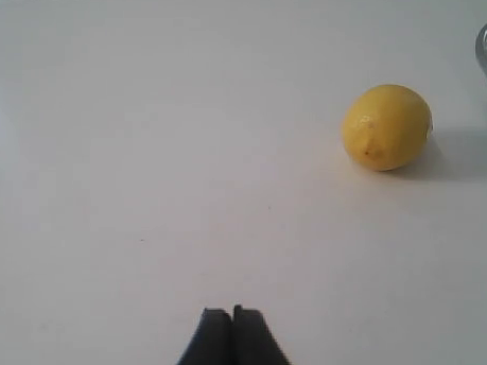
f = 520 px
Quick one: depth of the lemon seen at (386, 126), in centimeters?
33.6
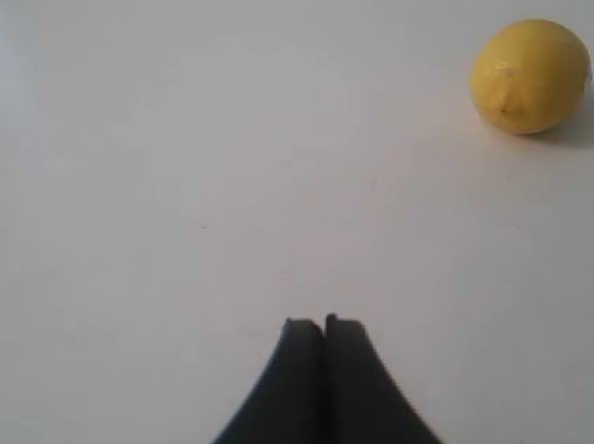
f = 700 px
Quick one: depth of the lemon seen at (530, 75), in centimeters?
33.7
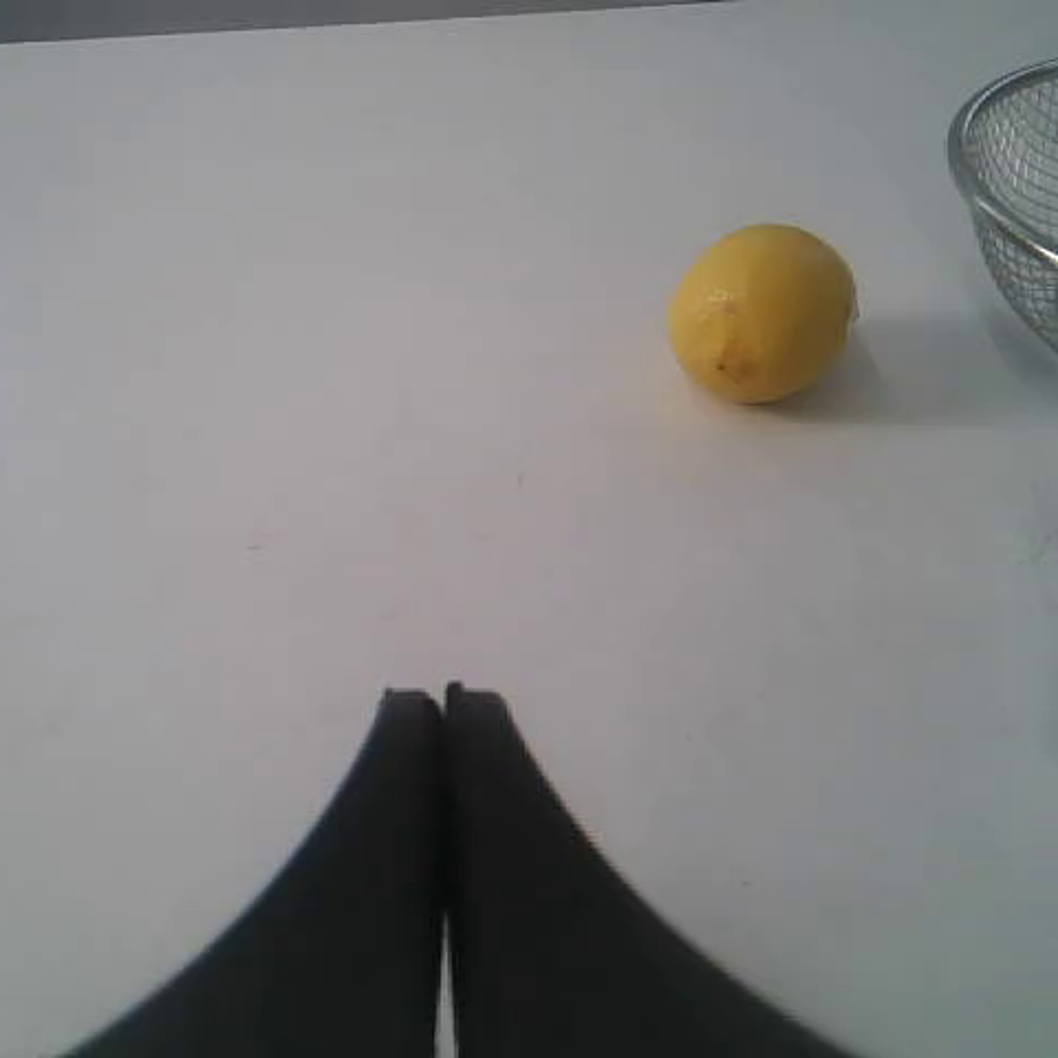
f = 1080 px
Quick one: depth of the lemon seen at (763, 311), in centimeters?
33.6
